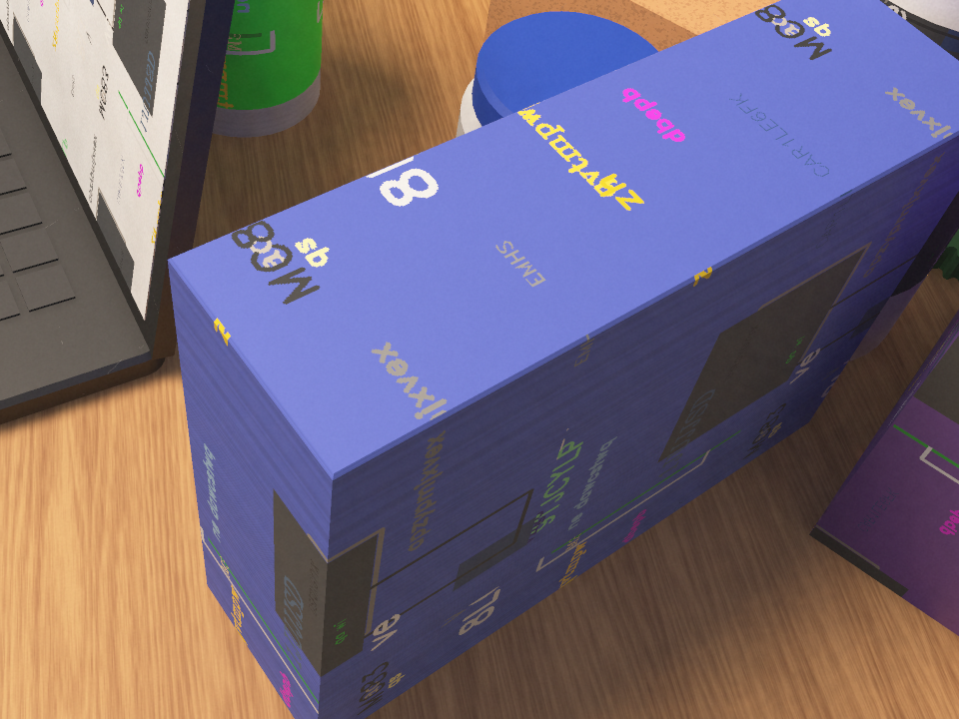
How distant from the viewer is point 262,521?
10.84 inches

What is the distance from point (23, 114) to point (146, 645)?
0.225 m

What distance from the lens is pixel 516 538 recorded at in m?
0.315

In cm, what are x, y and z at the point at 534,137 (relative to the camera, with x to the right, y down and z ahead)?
(1.3, -5.3, 28.0)

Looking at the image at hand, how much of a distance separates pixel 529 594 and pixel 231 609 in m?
0.091

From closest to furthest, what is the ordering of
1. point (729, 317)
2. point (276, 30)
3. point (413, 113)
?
point (729, 317)
point (276, 30)
point (413, 113)

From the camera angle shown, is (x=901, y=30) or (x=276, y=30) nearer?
(x=901, y=30)

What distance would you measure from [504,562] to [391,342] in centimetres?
10.7

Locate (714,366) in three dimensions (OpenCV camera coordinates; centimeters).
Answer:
(6.3, 0.2, 31.5)

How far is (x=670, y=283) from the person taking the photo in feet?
0.846

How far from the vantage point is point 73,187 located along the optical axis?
44.1 centimetres

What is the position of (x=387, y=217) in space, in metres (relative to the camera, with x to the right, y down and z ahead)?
(-0.020, -0.031, 0.258)

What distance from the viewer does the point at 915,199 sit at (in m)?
0.319

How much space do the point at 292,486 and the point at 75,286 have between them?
0.683ft

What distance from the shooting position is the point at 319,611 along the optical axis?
0.880ft

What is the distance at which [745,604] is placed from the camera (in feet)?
1.275

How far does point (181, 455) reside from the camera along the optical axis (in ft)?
1.293

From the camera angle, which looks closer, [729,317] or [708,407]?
[729,317]

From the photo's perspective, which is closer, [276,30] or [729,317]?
[729,317]

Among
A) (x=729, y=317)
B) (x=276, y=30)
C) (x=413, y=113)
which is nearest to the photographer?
(x=729, y=317)

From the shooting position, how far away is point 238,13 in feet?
1.432

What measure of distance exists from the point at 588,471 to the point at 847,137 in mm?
108

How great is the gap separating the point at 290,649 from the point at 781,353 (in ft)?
0.534
